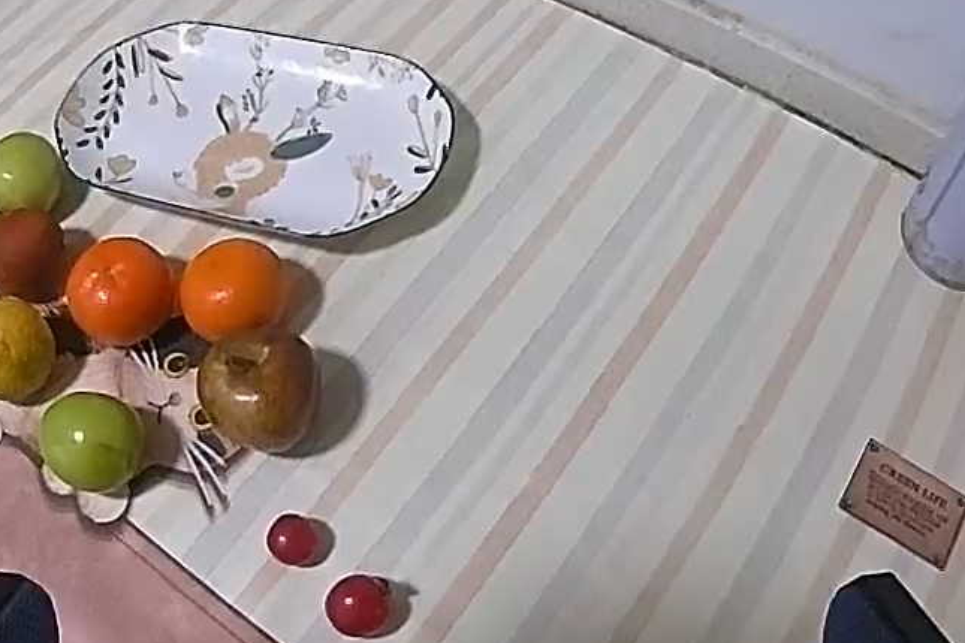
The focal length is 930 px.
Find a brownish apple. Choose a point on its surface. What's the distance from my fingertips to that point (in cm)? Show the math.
Where the fingertips would meet: pixel (448, 572), depth ≈ 12.9 cm
Brownish apple: pixel (256, 389), depth ≈ 45.1 cm
Forward = object depth - fingertip depth = 45.1 - 12.9 = 32.2 cm
Right of the fingertips ≈ -9.2 cm
Down from the fingertips ≈ -0.1 cm
Total distance = √(forward² + right² + down²) = √(32.2² + (-9.2)² + (-0.1)²) = 33.5 cm
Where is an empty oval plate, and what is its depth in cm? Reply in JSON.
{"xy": [268, 147], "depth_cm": 59.1}
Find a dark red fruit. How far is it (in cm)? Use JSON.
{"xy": [24, 254], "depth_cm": 51.3}
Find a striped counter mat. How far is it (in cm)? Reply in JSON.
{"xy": [597, 259], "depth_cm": 54.7}
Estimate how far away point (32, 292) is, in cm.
52.6
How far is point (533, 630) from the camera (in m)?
0.440
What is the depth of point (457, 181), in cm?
57.9
